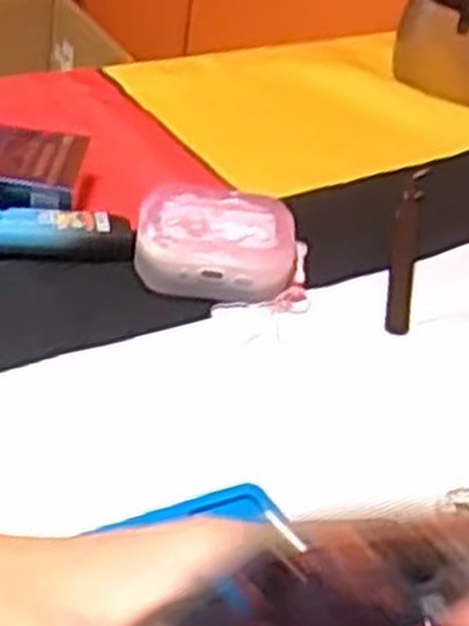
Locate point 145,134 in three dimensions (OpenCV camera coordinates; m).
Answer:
(-0.045, -0.088, 0.529)

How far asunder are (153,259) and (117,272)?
0.088 feet

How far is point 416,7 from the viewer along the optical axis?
2.014 ft

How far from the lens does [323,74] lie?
61.1 centimetres

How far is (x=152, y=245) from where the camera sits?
0.422 m

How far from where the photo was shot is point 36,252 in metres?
0.437

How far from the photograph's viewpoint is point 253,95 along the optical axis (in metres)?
0.589

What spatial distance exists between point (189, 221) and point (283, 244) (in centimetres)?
4.0

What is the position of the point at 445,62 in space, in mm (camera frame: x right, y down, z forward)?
(118, -140, 625)

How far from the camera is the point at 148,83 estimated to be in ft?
1.943

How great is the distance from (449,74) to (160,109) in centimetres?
17.3

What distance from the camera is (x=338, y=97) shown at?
595 mm

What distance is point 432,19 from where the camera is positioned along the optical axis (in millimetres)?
610

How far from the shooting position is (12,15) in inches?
45.84

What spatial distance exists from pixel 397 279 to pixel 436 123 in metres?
0.155

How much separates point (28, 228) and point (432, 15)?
0.288 metres

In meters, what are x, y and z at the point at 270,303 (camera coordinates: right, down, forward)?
(0.014, -0.003, 0.432)
